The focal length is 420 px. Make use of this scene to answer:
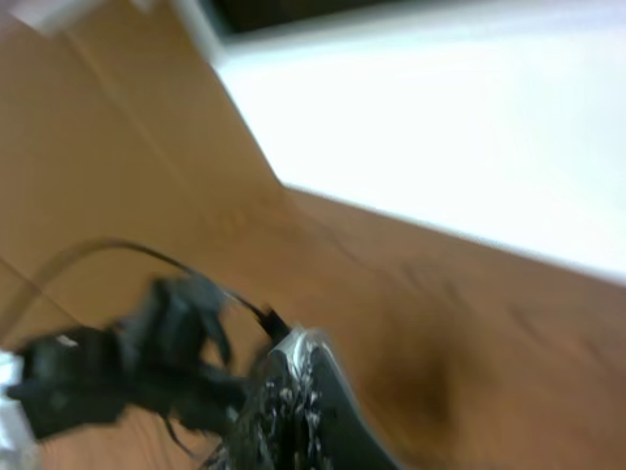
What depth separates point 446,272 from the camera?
713 mm

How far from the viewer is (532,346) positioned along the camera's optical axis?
22.31 inches

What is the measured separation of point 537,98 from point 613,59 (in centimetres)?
8.3

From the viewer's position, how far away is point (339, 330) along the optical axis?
2.337 feet

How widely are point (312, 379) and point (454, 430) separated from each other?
52.9 centimetres

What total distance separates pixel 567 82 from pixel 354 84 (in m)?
0.317

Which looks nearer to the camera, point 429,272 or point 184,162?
point 429,272

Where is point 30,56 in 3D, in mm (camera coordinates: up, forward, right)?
(334, 753, -529)

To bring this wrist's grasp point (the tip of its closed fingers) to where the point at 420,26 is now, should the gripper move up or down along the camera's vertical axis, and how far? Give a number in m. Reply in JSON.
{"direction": "up", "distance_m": 0.296}

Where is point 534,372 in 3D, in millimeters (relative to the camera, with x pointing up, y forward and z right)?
(-171, 541, 274)

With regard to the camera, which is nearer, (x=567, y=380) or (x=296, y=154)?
(x=567, y=380)

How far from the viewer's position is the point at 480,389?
0.552 m

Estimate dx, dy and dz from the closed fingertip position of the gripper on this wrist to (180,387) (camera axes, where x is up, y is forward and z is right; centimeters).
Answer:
(-9.7, 26.4, -10.9)

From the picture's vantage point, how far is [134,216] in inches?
37.28

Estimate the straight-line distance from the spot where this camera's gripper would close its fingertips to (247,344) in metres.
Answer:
0.711

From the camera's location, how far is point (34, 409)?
296mm

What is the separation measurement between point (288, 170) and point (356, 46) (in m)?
0.477

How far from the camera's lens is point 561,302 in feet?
1.951

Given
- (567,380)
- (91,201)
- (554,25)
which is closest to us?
(554,25)

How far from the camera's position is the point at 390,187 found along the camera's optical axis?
0.811 m

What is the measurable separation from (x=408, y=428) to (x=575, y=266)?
1.088 feet

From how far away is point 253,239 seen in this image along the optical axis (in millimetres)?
1018

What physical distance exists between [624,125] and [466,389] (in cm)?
35.2

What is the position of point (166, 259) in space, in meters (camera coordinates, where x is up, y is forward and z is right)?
(-0.059, 1.022, -0.362)

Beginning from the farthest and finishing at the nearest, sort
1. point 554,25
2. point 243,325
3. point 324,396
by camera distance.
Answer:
point 243,325 > point 554,25 > point 324,396

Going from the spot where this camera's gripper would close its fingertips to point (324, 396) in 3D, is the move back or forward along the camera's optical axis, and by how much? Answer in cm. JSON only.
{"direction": "back", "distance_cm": 2.5}
